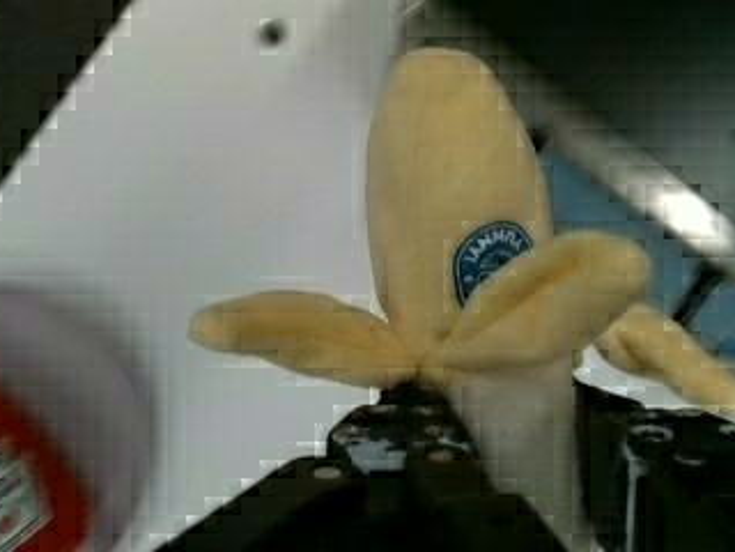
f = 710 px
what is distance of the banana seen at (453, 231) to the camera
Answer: 0.160 m
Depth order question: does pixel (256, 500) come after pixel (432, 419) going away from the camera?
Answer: No
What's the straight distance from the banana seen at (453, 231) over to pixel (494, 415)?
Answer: 0.043 m
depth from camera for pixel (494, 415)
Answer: 0.140 m
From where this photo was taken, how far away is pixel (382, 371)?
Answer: 0.153 m
